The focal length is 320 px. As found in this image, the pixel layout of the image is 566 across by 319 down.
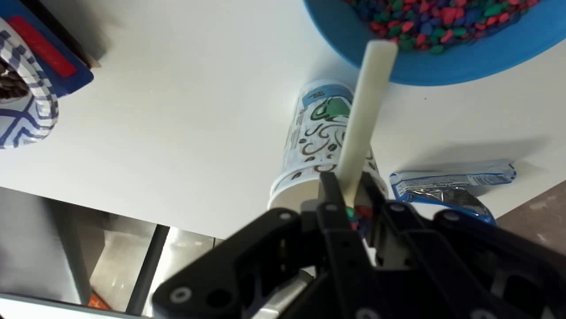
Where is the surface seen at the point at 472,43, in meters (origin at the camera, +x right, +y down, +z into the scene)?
(0.126, -0.079, 0.218)

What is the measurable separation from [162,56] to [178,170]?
16.7cm

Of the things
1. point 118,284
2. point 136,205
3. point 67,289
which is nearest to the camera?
point 136,205

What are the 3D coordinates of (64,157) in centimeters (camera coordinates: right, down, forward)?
(-27.9, -0.4, 40.9)

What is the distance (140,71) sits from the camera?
0.303 m

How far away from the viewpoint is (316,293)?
3.38 inches

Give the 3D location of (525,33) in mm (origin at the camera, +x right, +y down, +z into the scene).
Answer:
(146, -78, 199)

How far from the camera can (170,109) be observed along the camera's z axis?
33.7cm

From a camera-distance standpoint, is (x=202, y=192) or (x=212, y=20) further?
(x=202, y=192)

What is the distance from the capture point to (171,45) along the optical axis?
0.280 m

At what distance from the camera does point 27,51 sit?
0.207 meters

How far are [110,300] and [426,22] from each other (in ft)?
12.875

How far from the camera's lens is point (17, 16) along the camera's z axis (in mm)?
226

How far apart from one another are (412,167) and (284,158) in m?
0.195

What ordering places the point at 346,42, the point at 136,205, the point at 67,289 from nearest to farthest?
1. the point at 346,42
2. the point at 136,205
3. the point at 67,289

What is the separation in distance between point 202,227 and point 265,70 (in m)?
0.322

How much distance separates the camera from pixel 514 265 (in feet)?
0.324

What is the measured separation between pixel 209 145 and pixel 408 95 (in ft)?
0.721

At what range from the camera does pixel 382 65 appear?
0.128 meters

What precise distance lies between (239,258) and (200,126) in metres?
0.276

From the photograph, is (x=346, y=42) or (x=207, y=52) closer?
(x=346, y=42)

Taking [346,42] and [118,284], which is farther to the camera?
[118,284]

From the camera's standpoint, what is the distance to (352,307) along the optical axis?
0.233 feet
